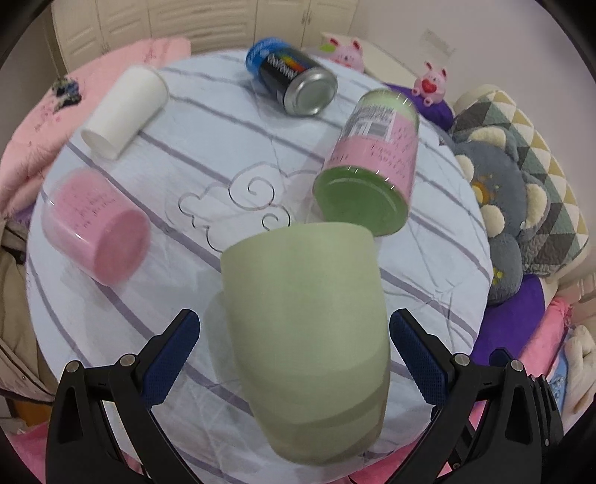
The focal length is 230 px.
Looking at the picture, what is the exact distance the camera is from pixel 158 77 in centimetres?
15.4

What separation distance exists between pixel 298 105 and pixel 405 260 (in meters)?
0.176

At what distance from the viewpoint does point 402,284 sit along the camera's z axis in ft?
0.520

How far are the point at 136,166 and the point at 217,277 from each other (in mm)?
138

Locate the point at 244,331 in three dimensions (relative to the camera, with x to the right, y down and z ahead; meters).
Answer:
(-0.019, 0.034, 0.086)

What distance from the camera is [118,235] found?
10.6 cm

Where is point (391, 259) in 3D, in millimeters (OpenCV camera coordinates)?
(76, 11, 165)

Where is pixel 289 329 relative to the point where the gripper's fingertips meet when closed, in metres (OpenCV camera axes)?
(-0.001, -0.005, -0.053)

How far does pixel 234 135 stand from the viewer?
0.196 metres

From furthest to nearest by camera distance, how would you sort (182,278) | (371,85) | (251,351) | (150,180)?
(371,85)
(150,180)
(182,278)
(251,351)

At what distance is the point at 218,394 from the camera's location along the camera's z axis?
0.113 m

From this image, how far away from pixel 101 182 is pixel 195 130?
0.115 m

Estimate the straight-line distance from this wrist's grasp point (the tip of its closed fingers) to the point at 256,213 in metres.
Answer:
0.073

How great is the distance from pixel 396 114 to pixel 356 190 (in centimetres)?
8.2

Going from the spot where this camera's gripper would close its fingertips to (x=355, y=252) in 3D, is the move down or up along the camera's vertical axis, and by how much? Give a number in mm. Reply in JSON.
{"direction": "up", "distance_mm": 32}

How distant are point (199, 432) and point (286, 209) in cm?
16.9

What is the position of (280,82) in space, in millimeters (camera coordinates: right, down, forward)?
(-12, -158, 184)

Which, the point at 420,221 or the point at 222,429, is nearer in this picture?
the point at 222,429

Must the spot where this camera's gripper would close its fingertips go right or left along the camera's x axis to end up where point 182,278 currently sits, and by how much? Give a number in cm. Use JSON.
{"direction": "left", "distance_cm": 7.3}

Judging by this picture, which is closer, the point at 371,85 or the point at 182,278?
the point at 182,278

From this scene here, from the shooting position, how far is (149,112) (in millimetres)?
175

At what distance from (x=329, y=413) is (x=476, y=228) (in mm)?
244

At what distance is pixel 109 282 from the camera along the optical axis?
0.111 m

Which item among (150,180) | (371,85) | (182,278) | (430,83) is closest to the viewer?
(182,278)

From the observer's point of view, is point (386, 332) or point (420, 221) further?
point (420, 221)

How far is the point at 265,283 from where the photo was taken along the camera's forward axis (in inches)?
3.24

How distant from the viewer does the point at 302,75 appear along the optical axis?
170 mm
